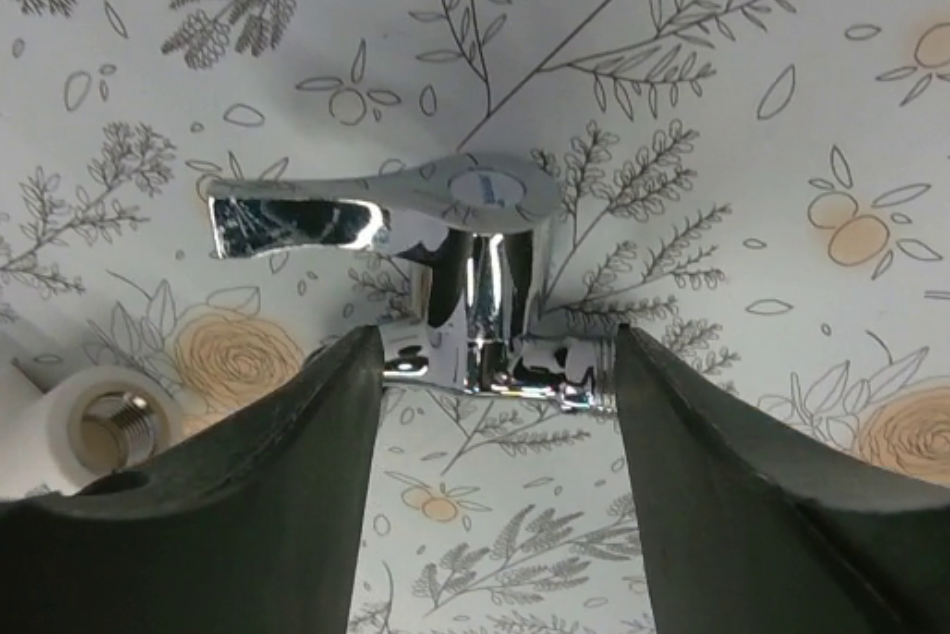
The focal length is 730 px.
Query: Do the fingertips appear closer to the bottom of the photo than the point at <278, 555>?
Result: no
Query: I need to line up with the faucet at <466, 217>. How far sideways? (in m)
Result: left by 0.005
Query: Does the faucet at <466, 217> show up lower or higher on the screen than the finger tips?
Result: higher
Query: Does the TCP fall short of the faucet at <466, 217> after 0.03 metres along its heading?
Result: no
